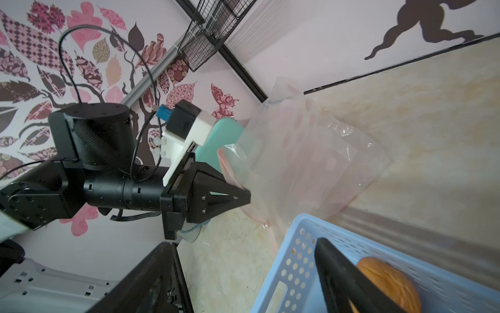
1. How close are the fingertips to the basket @ column 448, row 294, distance-wise? (Unit: mm) Roughly is fine. Write numbers in words.
Two hundred eight millimetres
